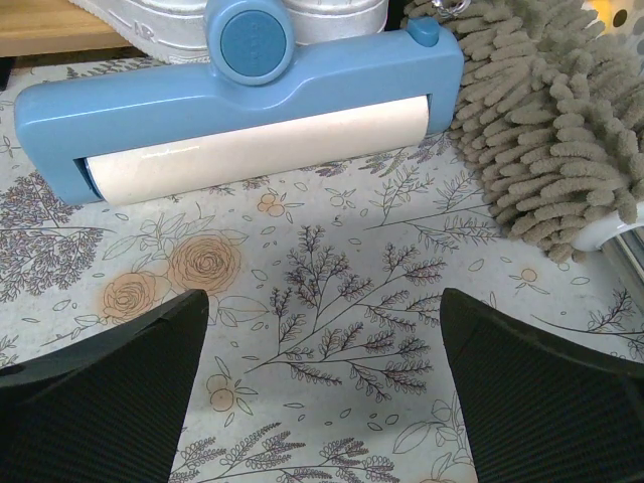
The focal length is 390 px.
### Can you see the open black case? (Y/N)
N

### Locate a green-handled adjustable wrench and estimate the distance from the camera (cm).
not in frame

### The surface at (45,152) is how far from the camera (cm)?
18.7

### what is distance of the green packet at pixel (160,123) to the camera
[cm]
not in the image

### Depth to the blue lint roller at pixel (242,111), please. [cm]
19.7

